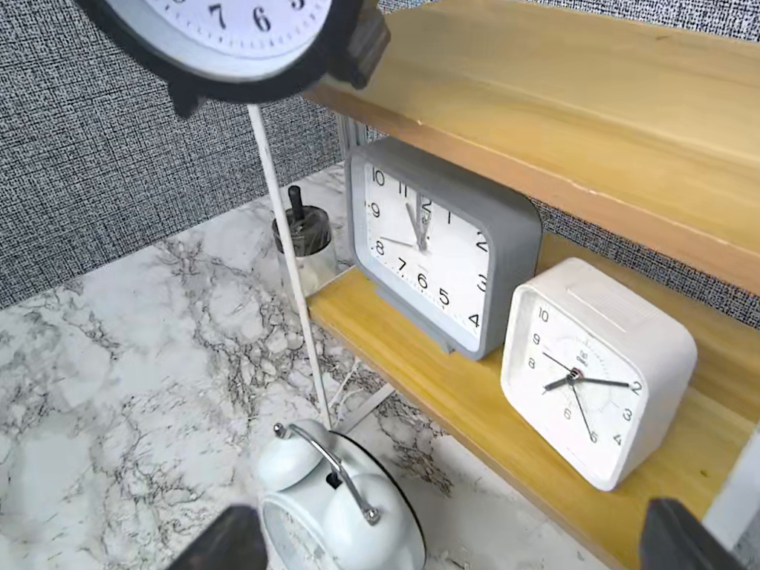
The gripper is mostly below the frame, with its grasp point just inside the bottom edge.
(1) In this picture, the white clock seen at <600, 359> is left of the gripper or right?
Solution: From the hand's current position, the white clock seen at <600, 359> is to the right.
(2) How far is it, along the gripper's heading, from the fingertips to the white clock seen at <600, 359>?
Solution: Looking down the gripper's axis, the fingertips are behind the white clock seen at <600, 359> by 0.134 m.
